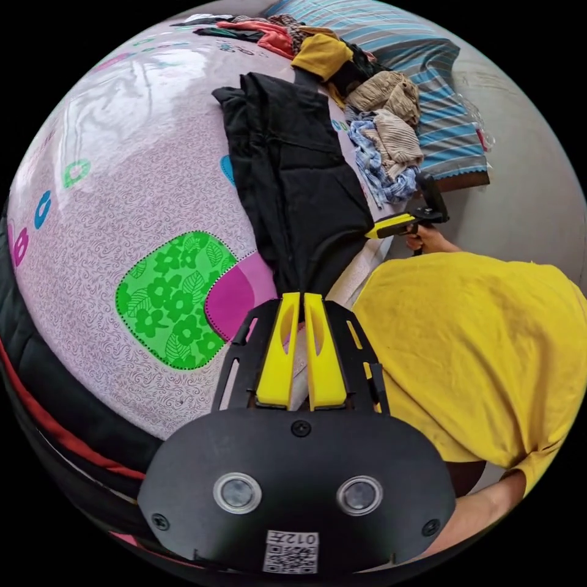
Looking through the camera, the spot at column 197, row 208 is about six inches away.
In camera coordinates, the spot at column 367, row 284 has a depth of twelve inches.
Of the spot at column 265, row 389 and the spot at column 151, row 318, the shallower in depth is the spot at column 265, row 389.
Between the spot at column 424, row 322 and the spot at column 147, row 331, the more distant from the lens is the spot at column 424, row 322.
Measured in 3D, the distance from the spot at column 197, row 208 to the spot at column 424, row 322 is eleven inches.
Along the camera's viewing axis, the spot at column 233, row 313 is seven inches out.
